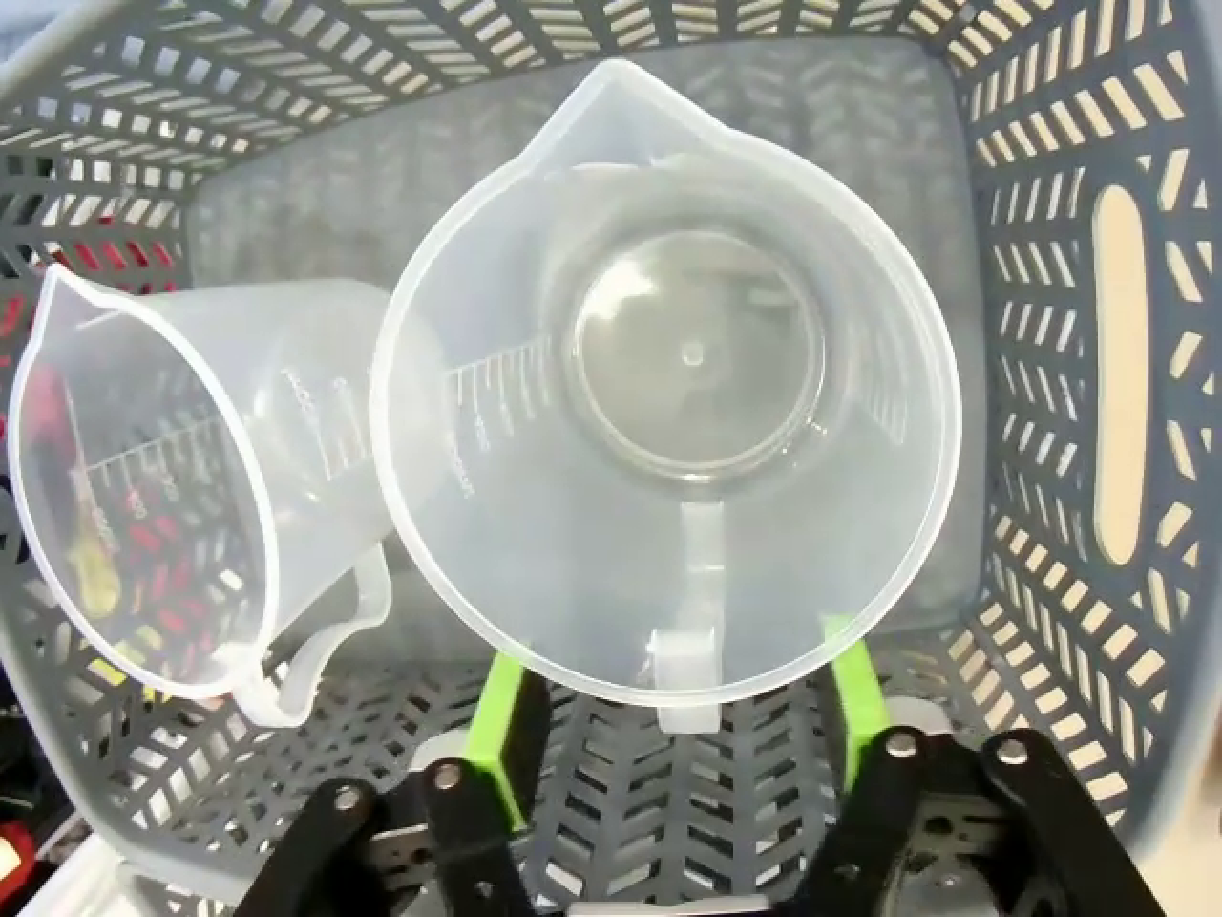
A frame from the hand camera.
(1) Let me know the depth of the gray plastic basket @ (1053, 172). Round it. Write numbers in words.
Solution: Thirteen centimetres.
